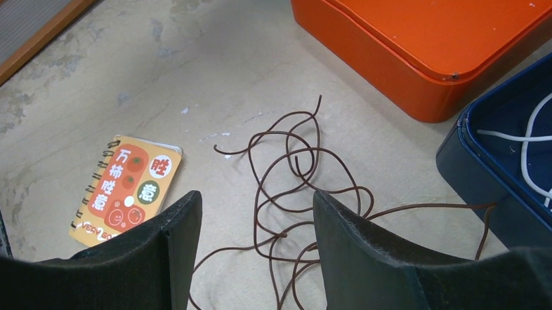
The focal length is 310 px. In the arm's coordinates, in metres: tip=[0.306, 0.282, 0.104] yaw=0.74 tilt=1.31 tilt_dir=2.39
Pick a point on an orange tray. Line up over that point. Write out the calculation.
Orange tray: at (430, 43)
Spot straight below the gripper: (292, 231)
Error right in the picture ~ 0.124 m
Error up in the picture ~ 0.146 m
Picture right, in the arm's axes = (cos(yaw), sin(yaw)) = (cos(0.74), sin(0.74)) = (0.738, 0.674)
Picture up, in the arm's axes = (-sin(yaw), cos(yaw)) = (-0.674, 0.738)
Move = error right * picture right + error up * picture up = 0.124 * (0.738, 0.674) + 0.146 * (-0.674, 0.738) = (-0.007, 0.191) m
Target = tip + move = (0.306, 0.282) + (-0.007, 0.191) = (0.299, 0.473) m
Distance to move = sqrt((-0.007)**2 + 0.191**2) = 0.191 m
Lined up to begin with (within 0.02 m)? 0.191 >= 0.02, so no
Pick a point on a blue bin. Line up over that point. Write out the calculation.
Blue bin: at (478, 160)
Spot straight below the gripper: (292, 231)
Error right in the picture ~ 0.114 m
Error up in the picture ~ 0.022 m
Picture right, in the arm's axes = (cos(yaw), sin(yaw)) = (cos(0.74), sin(0.74)) = (0.738, 0.674)
Picture up, in the arm's axes = (-sin(yaw), cos(yaw)) = (-0.674, 0.738)
Move = error right * picture right + error up * picture up = 0.114 * (0.738, 0.674) + 0.022 * (-0.674, 0.738) = (0.069, 0.093) m
Target = tip + move = (0.306, 0.282) + (0.069, 0.093) = (0.375, 0.375) m
Distance to move = sqrt(0.069**2 + 0.093**2) = 0.116 m
Lined up to begin with (within 0.02 m)? 0.116 >= 0.02, so no
